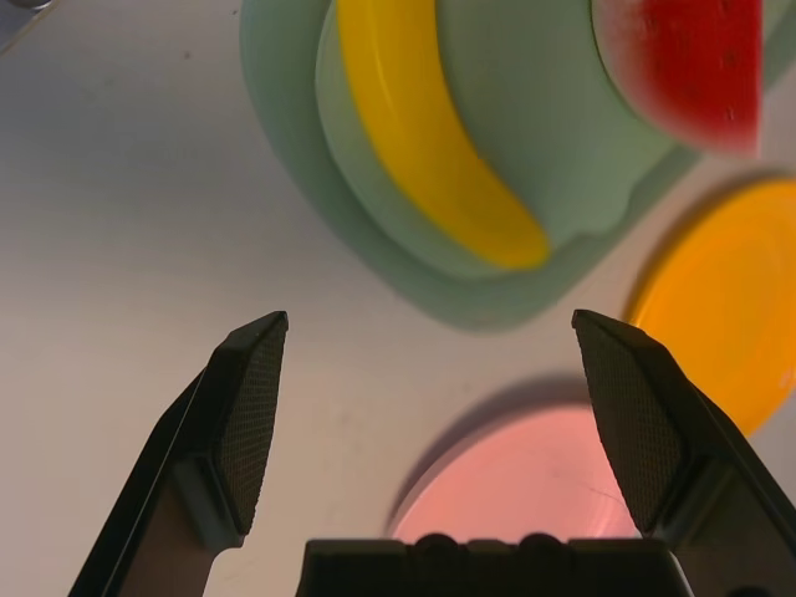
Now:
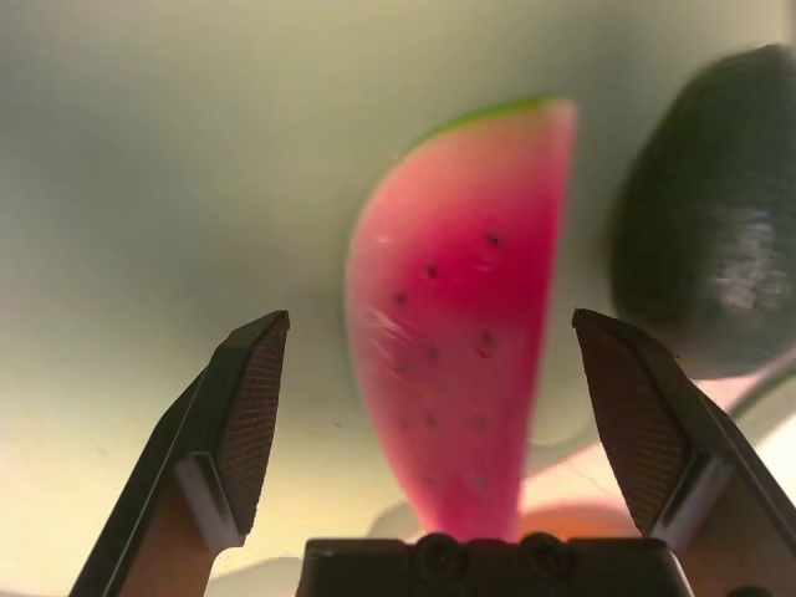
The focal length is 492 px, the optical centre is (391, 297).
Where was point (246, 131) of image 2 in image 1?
out of view
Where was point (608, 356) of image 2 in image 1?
on the gripper
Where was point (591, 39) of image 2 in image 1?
out of view
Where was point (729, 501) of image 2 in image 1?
on the gripper
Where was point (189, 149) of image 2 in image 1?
out of view
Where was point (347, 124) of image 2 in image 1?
out of view
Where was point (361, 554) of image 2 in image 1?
on the gripper
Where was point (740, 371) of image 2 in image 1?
out of view
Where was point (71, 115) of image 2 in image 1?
out of view
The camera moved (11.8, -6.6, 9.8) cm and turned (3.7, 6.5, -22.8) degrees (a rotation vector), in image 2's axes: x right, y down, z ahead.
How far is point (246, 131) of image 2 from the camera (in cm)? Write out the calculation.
Same point in image 1: out of view, so can't triangulate
Depth ~ 13.8 cm
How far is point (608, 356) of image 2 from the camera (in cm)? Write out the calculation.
Same point in image 1: it moves with the camera, so can't triangulate
Depth ~ 10.5 cm
